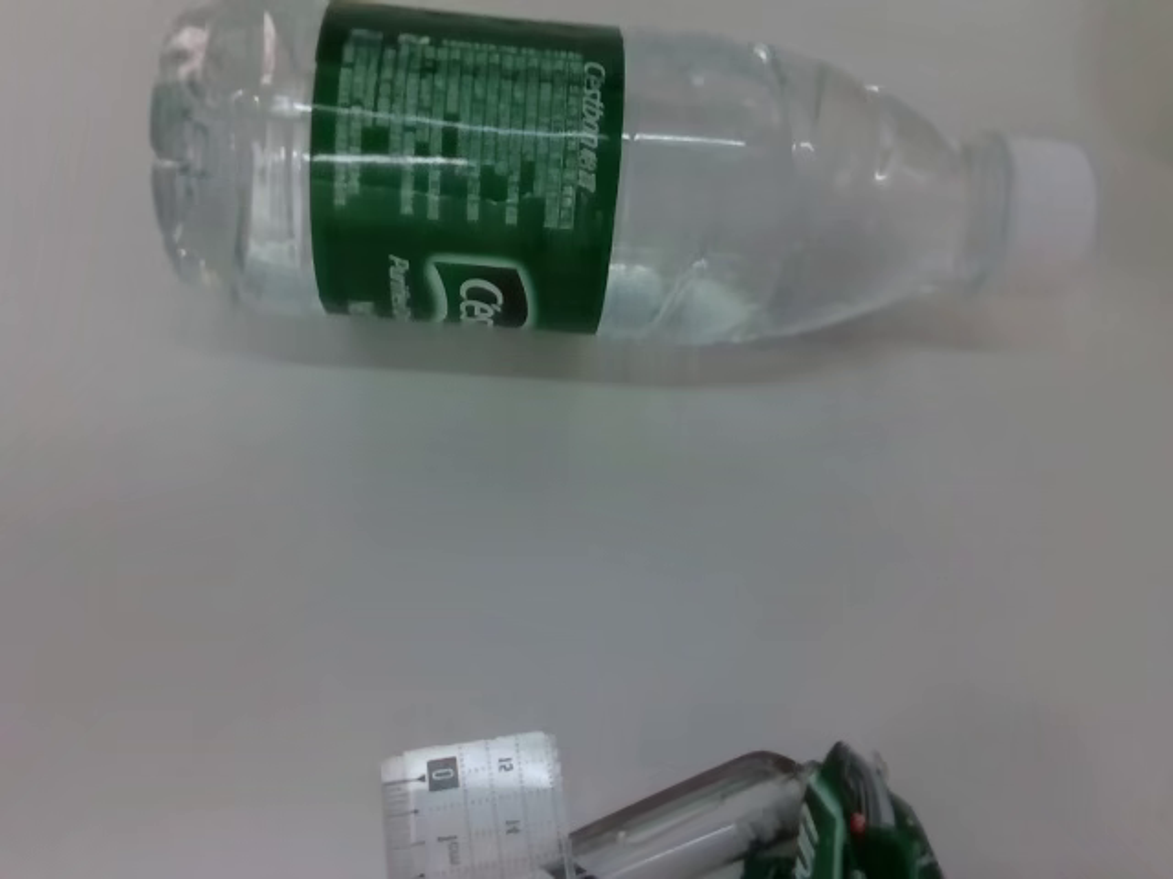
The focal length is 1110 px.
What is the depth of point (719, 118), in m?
0.204
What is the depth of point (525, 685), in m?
0.207
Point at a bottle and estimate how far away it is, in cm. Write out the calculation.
Position in the image: (393, 163)
Edge pixels: (152, 144), (1095, 218)
Size in pixels = sqrt((1095 - 152)^2 + (218 - 144)^2) = 946 px
True size: about 17.6 cm
Depth = focal length * true size / size in pixels = 1110 * 17.6 / 946 = 20.7 cm
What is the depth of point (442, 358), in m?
0.235
